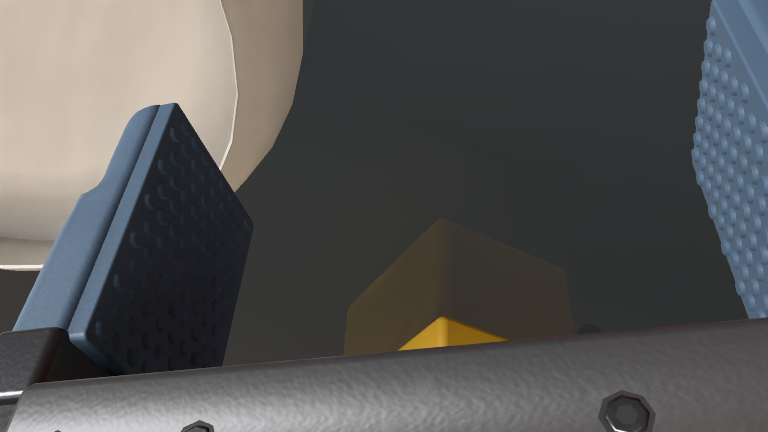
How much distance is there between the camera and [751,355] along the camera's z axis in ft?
0.197

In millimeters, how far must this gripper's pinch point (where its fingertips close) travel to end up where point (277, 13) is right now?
137

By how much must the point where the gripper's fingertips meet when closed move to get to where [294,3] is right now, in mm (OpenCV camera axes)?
(-45, -65, 124)

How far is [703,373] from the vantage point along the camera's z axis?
6.0cm

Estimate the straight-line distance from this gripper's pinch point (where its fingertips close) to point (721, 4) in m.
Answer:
0.052

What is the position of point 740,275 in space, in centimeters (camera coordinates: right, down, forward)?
(5.8, 1.0, 10.8)

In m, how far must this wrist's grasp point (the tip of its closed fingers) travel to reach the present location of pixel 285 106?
0.174

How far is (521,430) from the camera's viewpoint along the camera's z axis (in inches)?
2.41

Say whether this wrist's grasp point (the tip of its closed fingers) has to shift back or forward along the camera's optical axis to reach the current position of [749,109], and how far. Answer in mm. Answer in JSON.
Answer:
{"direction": "back", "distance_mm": 35}

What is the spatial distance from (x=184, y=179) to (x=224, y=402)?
2.50 inches

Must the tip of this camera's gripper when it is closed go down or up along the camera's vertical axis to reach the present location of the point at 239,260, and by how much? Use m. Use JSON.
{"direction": "down", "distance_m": 0.026}

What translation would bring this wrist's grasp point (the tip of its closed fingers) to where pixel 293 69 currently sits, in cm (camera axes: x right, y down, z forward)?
(-4.9, -4.5, 14.7)

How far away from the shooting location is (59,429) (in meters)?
0.075

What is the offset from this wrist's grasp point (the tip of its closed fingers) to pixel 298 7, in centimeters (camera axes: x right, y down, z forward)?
(-4.4, -6.5, 12.8)

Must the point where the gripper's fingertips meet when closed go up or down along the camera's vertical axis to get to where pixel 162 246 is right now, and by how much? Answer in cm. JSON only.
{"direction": "down", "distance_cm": 2.2}

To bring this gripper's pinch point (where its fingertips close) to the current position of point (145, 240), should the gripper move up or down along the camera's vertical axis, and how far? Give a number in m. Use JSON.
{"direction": "down", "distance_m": 0.021}

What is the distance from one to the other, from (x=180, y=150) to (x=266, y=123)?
155 mm

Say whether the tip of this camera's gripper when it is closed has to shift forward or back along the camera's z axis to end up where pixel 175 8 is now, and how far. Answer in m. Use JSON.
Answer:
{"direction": "forward", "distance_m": 0.150}

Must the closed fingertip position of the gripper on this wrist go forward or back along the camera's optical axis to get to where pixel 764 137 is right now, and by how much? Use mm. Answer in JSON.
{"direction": "back", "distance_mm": 41}
